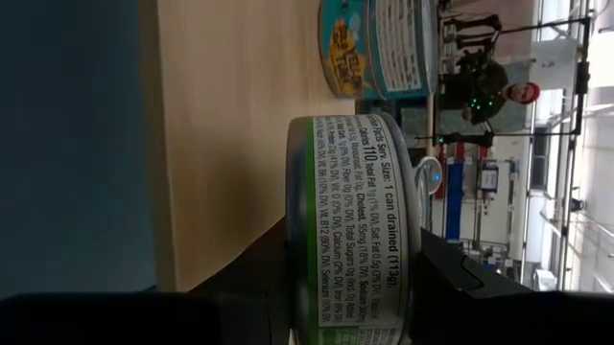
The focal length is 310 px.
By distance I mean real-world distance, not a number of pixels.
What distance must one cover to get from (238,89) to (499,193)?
4769 millimetres

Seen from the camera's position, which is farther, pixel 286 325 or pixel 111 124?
pixel 111 124

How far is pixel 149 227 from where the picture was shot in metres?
0.261

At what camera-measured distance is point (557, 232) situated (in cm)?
394.7

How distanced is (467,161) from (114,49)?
4546 millimetres

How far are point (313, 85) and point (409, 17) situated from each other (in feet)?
0.220

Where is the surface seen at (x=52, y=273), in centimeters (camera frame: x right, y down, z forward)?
(-16.6, 6.4, 19.9)

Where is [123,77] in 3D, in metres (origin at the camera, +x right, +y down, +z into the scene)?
(-0.141, -0.074, 0.235)

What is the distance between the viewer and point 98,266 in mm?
225

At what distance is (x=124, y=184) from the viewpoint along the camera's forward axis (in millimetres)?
240

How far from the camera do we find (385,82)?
0.644 feet

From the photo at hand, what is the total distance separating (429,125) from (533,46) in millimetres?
1735

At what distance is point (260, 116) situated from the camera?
0.492 ft

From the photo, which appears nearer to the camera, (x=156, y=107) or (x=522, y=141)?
(x=156, y=107)

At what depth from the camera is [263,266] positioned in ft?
0.222

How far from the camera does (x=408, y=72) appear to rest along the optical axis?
187 mm

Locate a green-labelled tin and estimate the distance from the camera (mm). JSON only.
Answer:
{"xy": [355, 230], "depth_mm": 76}

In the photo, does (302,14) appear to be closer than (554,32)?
Yes
